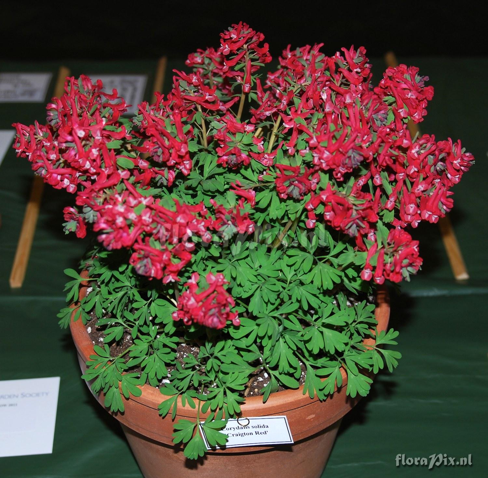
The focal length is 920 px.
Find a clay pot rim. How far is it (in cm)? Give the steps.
Pixel: (250, 402)
Endpoints: (82, 358), (372, 344)
Span in the image = sqrt((372 - 82)^2 + (358 - 344)^2) = 290 px
Actual span: about 22.8 cm
Depth = focal length * actual span / span in the image = 920 * 22.8 / 290 = 72.3 cm
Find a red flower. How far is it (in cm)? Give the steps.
Pixel: (206, 303)
Endpoints: (178, 300), (235, 306)
Span in the image = sqrt((235 - 178)^2 + (306 - 300)^2) = 57 px
Actual span: about 3.8 cm
Depth = focal length * actual span / span in the image = 920 * 3.8 / 57 = 61.3 cm
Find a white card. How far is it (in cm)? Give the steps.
Pixel: (255, 431)
Endpoints: (202, 435), (289, 430)
Span in the image = sqrt((289 - 202)^2 + (435 - 430)^2) = 87 px
Actual span: about 6.9 cm
Depth = focal length * actual span / span in the image = 920 * 6.9 / 87 = 73.0 cm
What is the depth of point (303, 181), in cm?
64.9
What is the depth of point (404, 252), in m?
0.629
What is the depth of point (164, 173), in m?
0.697
